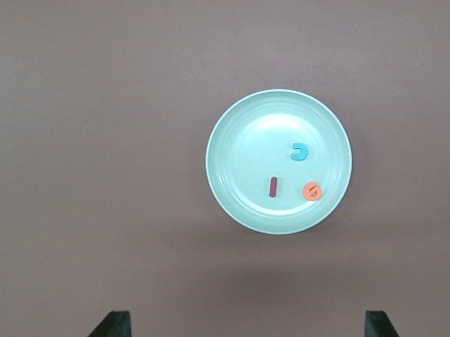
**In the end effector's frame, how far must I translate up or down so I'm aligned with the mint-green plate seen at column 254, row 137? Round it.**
up by 0.07 m

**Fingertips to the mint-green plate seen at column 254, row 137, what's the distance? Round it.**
0.40 m

